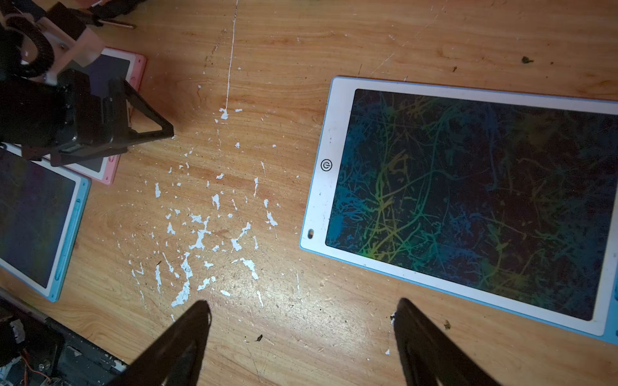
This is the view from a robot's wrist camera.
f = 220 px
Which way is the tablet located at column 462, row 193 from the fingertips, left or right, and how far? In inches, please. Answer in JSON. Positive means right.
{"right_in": 6.1}
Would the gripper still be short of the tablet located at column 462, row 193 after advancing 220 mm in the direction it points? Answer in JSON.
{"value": false}
